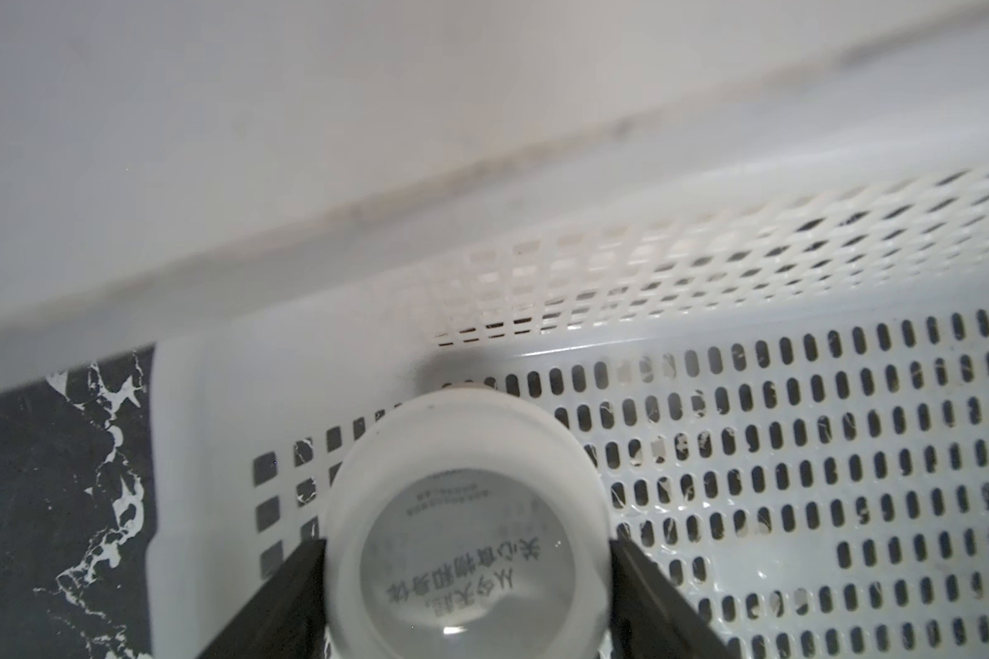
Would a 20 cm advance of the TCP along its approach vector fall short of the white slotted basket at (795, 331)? no
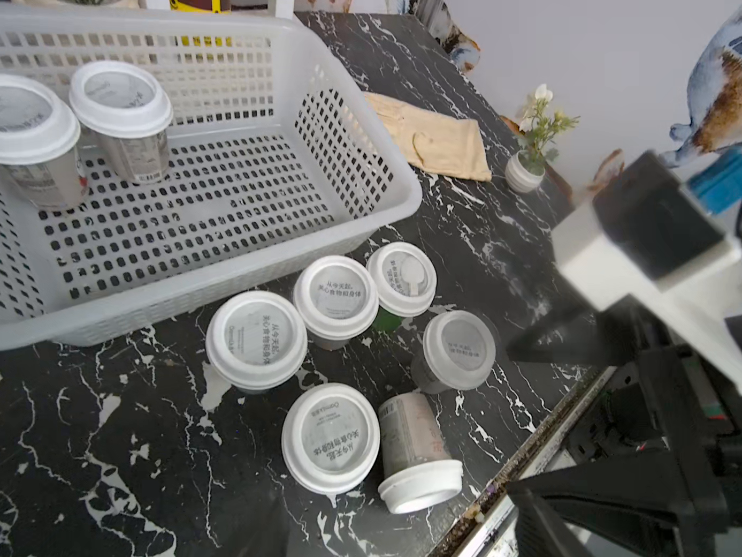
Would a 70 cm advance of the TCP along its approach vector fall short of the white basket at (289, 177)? no
